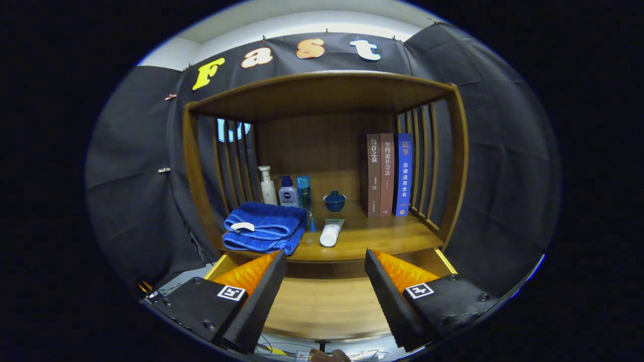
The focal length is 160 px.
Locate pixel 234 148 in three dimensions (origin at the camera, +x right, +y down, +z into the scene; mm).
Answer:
(-280, -140, 436)

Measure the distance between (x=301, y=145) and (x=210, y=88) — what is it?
1.044 meters

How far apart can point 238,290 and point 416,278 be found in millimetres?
107

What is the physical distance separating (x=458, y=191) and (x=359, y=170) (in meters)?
0.390

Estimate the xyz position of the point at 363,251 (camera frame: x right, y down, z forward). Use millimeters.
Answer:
(78, 153, 317)

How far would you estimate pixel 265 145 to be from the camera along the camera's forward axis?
0.592 m

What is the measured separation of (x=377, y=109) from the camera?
0.471 m

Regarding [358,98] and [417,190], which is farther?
[417,190]

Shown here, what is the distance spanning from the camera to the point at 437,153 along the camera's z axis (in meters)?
0.335

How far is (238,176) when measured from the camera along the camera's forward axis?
0.461 m

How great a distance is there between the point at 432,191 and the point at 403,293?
1.224ft

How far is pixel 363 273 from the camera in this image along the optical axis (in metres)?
0.373

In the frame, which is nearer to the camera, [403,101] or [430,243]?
[430,243]

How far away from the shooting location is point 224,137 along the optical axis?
384 mm

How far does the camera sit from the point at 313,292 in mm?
318

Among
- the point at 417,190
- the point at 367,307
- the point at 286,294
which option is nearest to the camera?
the point at 367,307

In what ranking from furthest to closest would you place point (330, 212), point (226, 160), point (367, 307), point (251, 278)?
point (330, 212) > point (226, 160) > point (367, 307) > point (251, 278)

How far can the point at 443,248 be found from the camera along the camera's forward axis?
286 millimetres

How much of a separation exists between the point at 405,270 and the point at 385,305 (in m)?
0.033

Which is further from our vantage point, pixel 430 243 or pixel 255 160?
pixel 255 160

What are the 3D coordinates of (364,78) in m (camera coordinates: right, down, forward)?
(0.067, -0.218, 0.221)

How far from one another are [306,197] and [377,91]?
0.387 meters

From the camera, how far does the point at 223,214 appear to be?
1.043 meters
